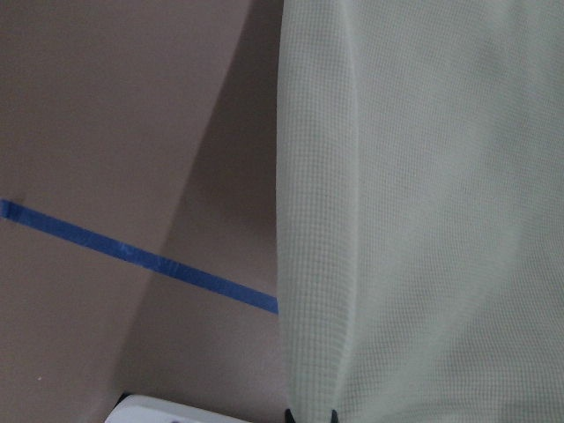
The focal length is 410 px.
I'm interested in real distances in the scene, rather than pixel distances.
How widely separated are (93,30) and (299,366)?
0.682 ft

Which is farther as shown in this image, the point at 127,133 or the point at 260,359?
the point at 260,359

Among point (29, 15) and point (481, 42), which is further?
point (481, 42)

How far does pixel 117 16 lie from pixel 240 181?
115 millimetres

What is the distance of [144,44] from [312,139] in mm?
130

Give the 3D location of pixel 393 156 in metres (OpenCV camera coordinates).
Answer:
(0.061, -0.032, 0.225)

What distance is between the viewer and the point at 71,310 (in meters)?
0.24

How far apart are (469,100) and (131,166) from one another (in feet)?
0.68

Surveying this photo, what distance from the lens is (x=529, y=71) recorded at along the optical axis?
0.26m

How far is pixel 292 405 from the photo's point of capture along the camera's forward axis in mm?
138

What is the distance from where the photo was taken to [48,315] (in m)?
0.24

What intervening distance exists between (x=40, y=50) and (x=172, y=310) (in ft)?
0.54

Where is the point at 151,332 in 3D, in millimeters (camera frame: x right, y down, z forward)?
(-81, 73, 252)

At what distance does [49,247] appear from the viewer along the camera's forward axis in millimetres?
235

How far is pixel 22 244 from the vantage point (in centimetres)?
23.2

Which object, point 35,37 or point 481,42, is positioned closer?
point 35,37

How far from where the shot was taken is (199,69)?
0.786ft

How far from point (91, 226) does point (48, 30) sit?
0.359 ft

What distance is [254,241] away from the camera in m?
0.26

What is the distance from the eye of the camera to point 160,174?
241 mm

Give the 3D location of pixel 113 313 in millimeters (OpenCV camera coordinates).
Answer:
(-101, 60, 246)
